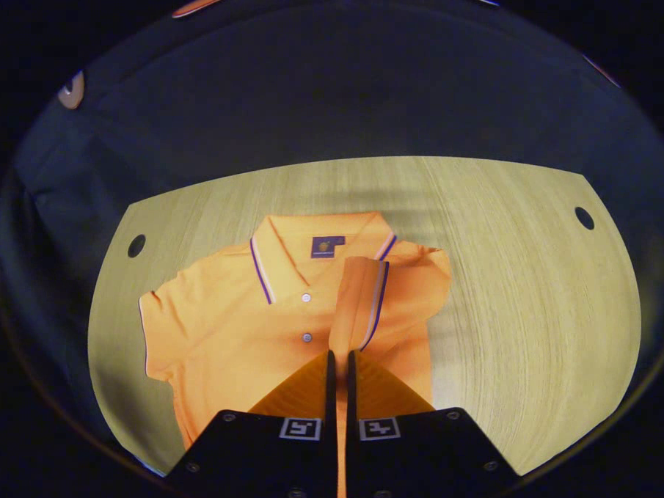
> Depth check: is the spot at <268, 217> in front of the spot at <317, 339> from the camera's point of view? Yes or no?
No
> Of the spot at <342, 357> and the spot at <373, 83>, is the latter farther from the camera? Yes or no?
Yes
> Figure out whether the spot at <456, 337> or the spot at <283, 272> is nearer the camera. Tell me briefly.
The spot at <456, 337>.
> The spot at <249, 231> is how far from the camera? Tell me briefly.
The camera is 298 millimeters from the spot at <249, 231>.
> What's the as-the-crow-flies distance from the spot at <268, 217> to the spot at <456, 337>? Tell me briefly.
About 263 millimeters.
